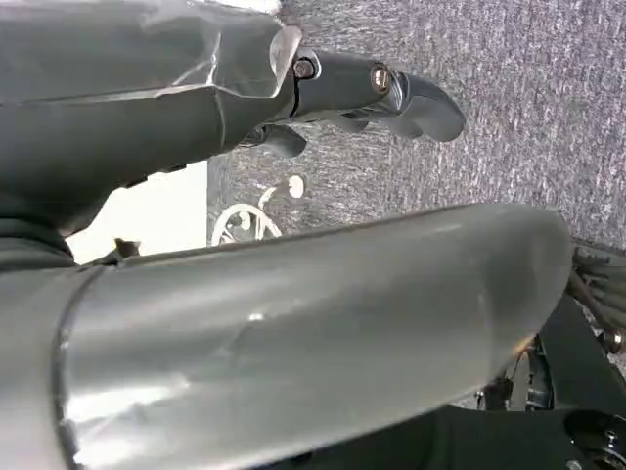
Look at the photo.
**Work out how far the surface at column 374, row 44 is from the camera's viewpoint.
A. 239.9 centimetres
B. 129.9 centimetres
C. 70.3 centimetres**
C.

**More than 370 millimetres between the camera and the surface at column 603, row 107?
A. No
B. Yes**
B.

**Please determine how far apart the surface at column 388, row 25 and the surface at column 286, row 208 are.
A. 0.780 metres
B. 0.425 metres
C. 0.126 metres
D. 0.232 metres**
B.

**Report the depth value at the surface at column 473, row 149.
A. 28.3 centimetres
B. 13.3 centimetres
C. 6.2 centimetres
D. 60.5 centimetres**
D.

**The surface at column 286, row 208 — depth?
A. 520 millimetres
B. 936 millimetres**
B.

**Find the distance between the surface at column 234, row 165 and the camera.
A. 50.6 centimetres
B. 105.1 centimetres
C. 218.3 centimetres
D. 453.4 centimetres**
B.

